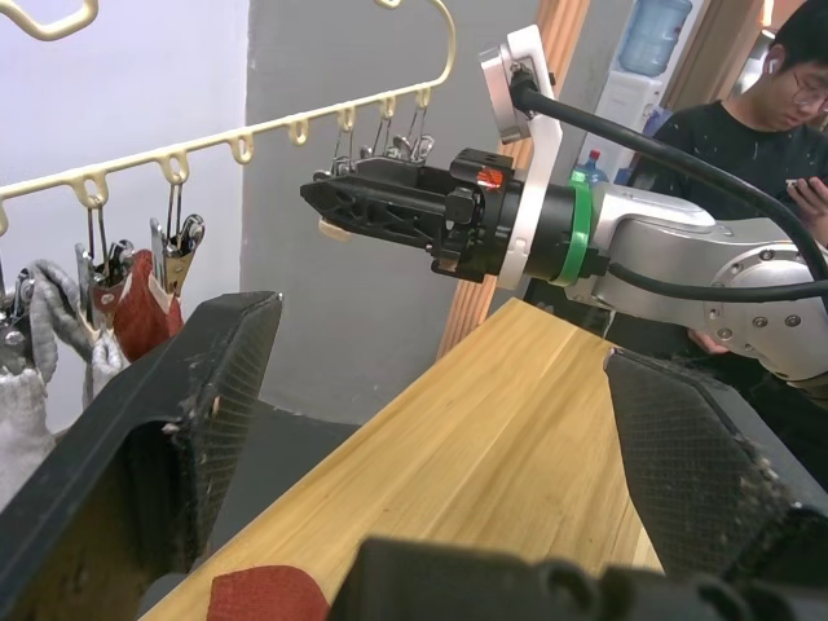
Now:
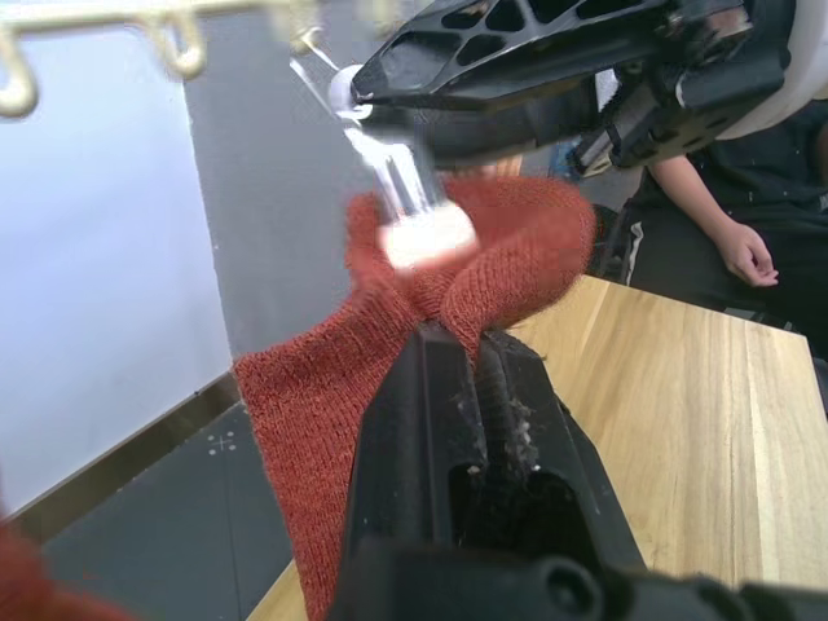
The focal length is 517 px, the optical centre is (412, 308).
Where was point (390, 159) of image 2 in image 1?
moved
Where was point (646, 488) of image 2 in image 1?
[566, 480]
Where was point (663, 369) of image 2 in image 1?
[601, 400]
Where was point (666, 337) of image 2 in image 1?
hidden
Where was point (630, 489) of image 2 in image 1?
[554, 479]
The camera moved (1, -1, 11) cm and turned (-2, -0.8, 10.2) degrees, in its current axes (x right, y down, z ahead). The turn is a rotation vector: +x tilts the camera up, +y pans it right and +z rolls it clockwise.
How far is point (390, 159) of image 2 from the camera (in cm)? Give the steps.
Match in image 1: it moved, so can't triangulate
Depth ≈ 11.8 cm
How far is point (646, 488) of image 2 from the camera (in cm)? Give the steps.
Match in image 1: (566, 480)
Lens distortion: small
Without the rotation = (566, 480) rotated by (2, 0.8, -10.2) degrees = (599, 431)
Parallax in y = 431 − 488 = -57 px
Pixels from centre = 431 − 308 = 123 px
Depth = (focal length × move down − pixels from centre × move ahead) ÷ parallax = (517 × (-1) − 123 × 11) ÷ (-57) = (-517 − 1353) ÷ (-57) = -1870 ÷ (-57) = 32.8 cm
